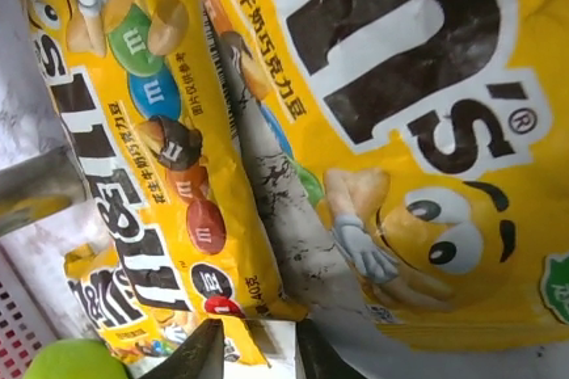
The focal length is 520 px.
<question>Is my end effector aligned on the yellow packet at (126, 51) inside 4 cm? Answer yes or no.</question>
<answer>No.</answer>
